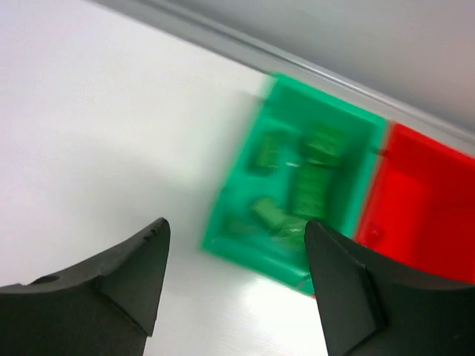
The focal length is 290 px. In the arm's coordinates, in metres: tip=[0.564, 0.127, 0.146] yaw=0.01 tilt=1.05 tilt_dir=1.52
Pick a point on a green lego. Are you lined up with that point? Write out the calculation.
Green lego: at (264, 208)
Going straight down, the gripper lands at: (224, 233)
Error right in the image ~ 0.039 m
Error up in the image ~ 0.025 m
Image right, in the arm's axes = (cos(yaw), sin(yaw)) = (cos(0.01), sin(0.01)) = (1.000, 0.010)
Image up, in the arm's axes = (-sin(yaw), cos(yaw)) = (-0.010, 1.000)
Move = error right * image right + error up * image up = 0.039 * (1.000, 0.010) + 0.025 * (-0.010, 1.000) = (0.039, 0.025) m
New position = tip + move = (0.564, 0.127) + (0.039, 0.025) = (0.603, 0.152) m
Distance to move = sqrt(0.039**2 + 0.025**2) = 0.046 m
Lined up (within 0.02 m)? 0.046 >= 0.02, so no
